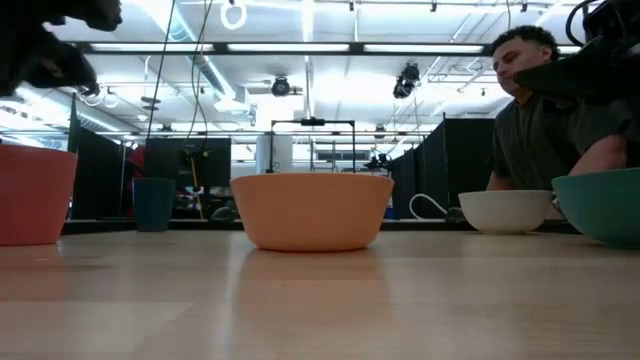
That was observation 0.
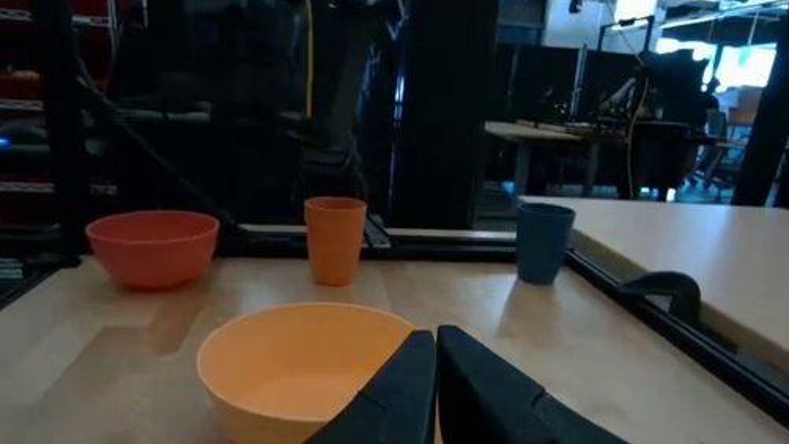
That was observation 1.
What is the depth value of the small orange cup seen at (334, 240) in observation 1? 25.1 in
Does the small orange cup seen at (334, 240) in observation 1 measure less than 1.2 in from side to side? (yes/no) No
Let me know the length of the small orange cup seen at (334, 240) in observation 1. 4.7 in
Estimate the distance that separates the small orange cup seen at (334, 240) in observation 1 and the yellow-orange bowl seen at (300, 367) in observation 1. 9.2 in
